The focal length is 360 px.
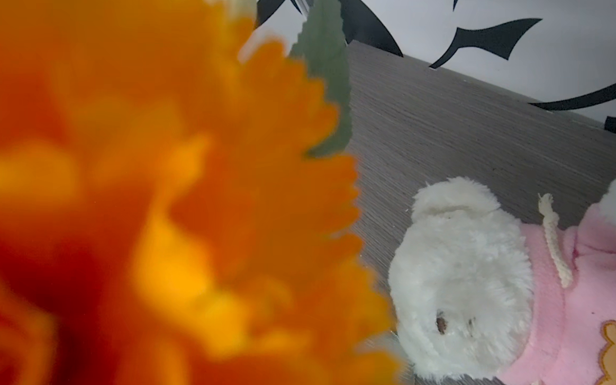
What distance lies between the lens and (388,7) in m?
0.469

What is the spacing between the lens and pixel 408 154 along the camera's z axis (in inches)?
16.68

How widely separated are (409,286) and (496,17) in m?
0.265

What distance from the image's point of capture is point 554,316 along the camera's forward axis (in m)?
0.204

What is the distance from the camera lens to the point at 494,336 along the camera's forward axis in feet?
0.681

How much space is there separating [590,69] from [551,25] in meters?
0.049

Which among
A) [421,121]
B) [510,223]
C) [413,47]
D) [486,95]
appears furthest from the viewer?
[413,47]

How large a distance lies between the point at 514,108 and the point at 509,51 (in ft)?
0.174

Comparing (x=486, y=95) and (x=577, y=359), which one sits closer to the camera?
(x=577, y=359)

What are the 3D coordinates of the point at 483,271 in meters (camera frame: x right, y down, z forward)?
(0.111, 0.047, 0.221)

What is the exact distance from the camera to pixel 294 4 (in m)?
0.578

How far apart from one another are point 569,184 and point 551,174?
1.7cm

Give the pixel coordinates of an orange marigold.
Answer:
[63, 265]

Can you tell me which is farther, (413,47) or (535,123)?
(413,47)

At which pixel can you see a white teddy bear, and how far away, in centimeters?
(586, 337), 19.2 centimeters

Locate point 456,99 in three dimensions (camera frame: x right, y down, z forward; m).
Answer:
(0.174, -0.100, 0.428)

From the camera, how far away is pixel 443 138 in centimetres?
41.1

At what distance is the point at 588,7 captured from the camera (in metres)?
0.286

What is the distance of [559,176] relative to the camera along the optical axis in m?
0.325
